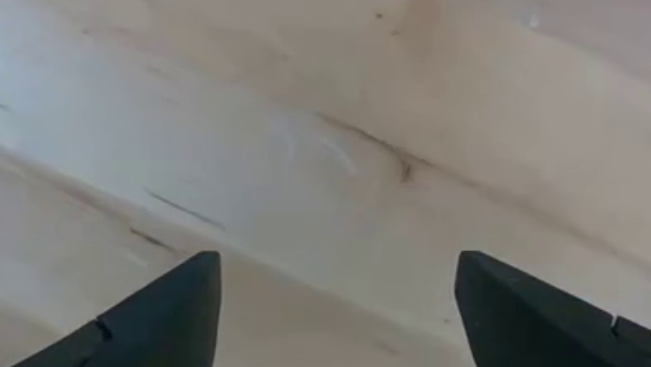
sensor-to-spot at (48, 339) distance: 15 centimeters
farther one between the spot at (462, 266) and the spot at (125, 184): The spot at (125, 184)
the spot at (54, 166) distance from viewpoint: 15 centimeters
